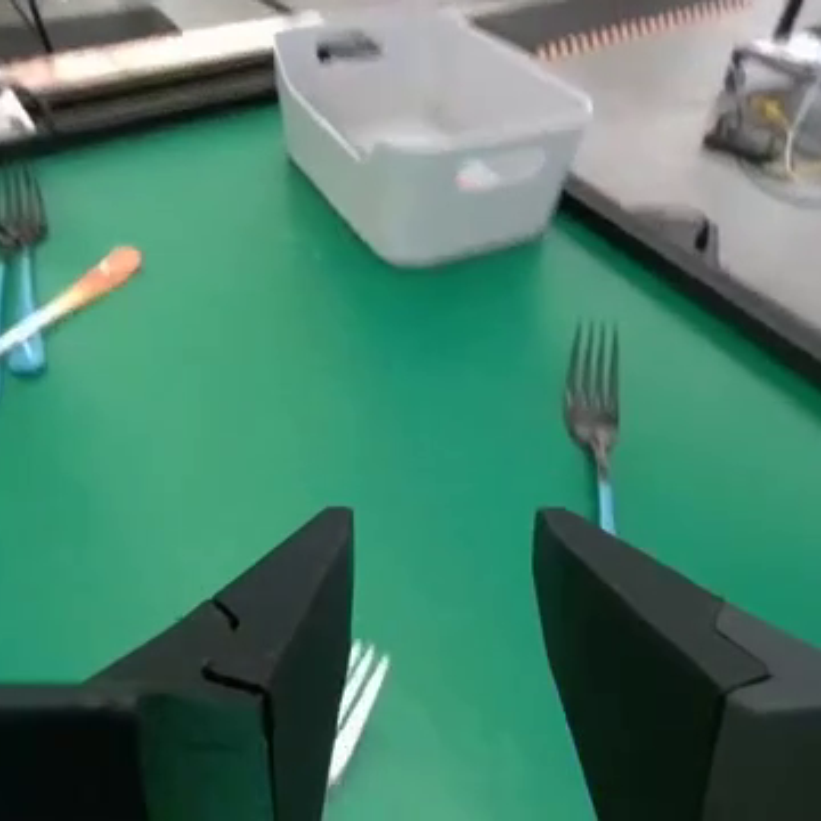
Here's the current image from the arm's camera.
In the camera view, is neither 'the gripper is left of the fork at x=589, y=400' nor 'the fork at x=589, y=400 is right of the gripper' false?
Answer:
Yes.
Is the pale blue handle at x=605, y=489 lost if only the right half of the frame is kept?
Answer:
No.
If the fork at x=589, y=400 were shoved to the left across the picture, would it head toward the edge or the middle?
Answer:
The middle.
